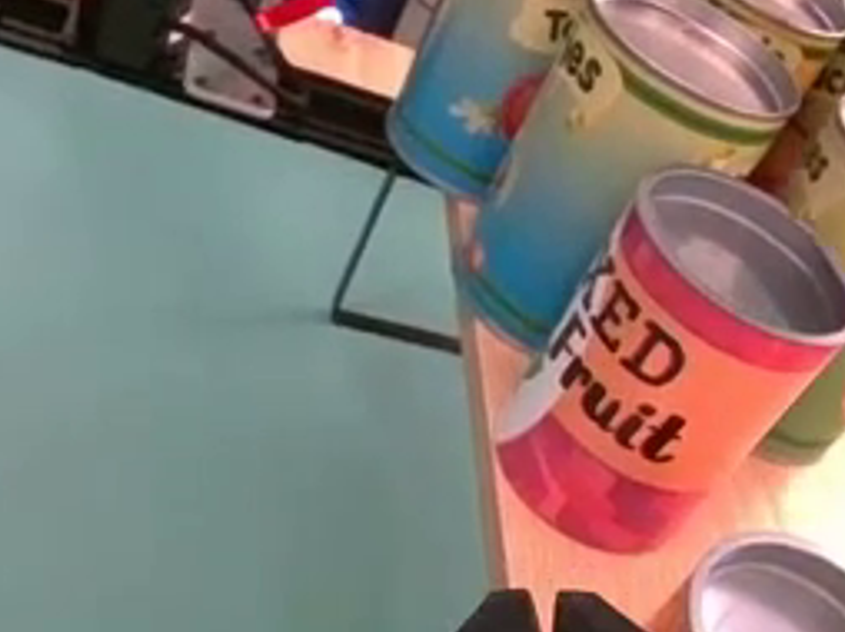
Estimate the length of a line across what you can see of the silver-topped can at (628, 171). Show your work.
Physical size ≈ 10.9 cm
Endpoints: (542, 340), (712, 9)
Size in the image = √((712 - 542)² + (340 - 9)²) = 372 px
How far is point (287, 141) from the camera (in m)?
0.627
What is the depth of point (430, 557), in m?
0.468
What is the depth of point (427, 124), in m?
0.375
